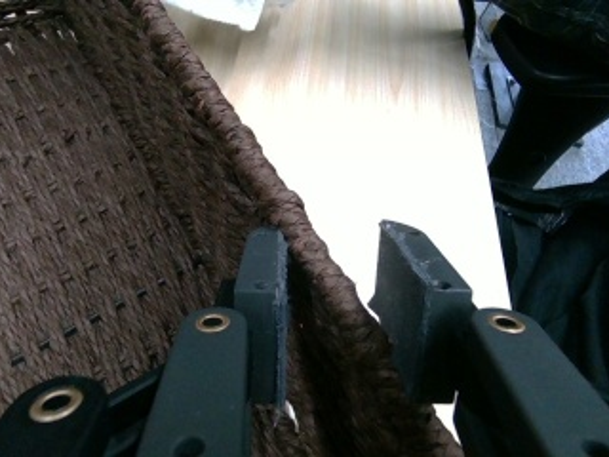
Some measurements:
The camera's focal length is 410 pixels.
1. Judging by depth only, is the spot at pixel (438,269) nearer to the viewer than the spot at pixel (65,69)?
Yes.
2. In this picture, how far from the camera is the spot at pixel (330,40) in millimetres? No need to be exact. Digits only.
334
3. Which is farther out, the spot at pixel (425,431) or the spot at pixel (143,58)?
spot at pixel (143,58)
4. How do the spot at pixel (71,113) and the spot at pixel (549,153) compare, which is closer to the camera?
spot at pixel (71,113)
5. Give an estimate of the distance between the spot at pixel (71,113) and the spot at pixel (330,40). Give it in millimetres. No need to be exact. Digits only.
202
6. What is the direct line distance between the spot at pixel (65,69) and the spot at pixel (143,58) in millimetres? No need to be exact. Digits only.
113
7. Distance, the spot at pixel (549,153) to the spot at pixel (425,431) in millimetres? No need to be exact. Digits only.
424
